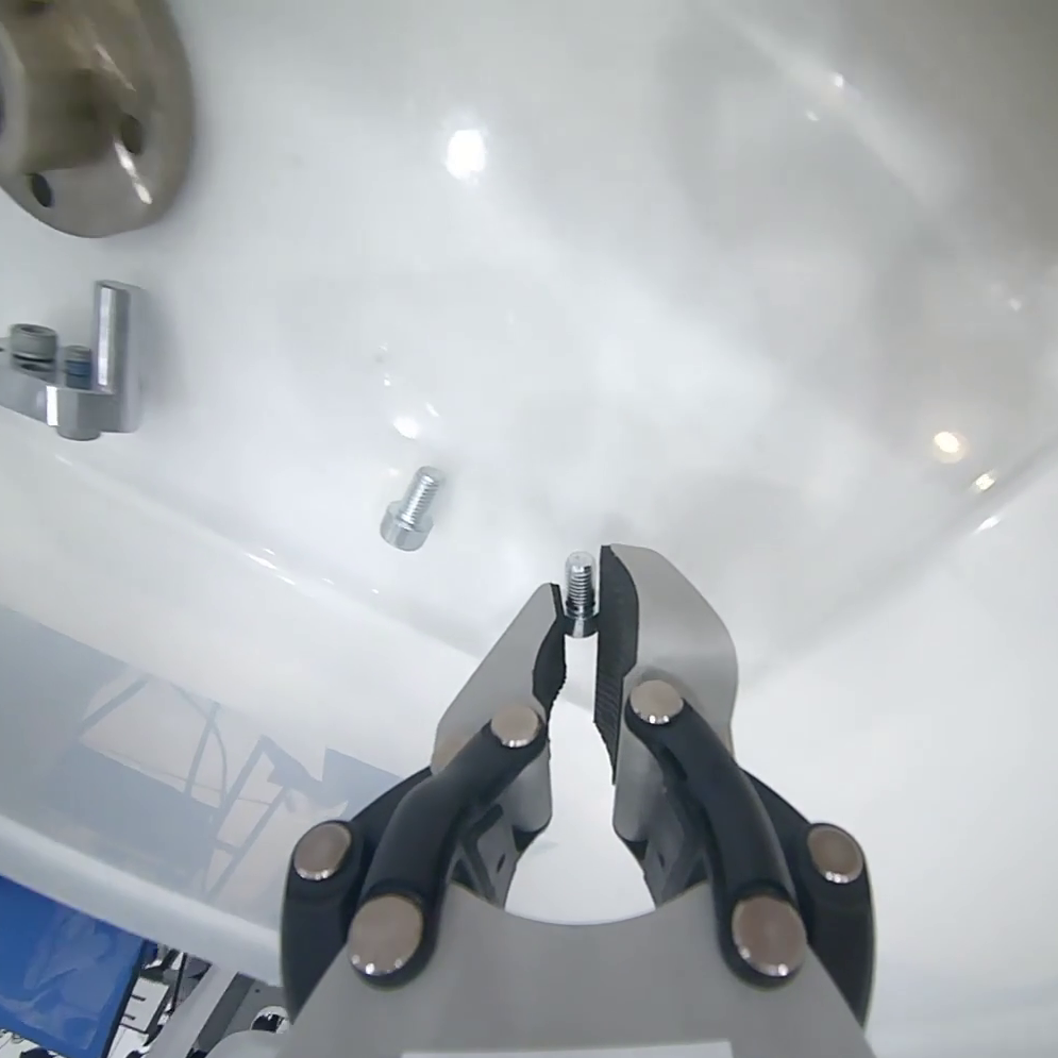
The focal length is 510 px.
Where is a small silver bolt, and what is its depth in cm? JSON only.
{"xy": [580, 581], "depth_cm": 11.5}
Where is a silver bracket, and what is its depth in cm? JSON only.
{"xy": [51, 373], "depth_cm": 11.7}
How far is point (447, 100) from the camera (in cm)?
8.4
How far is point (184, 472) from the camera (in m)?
0.150
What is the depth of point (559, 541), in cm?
14.5
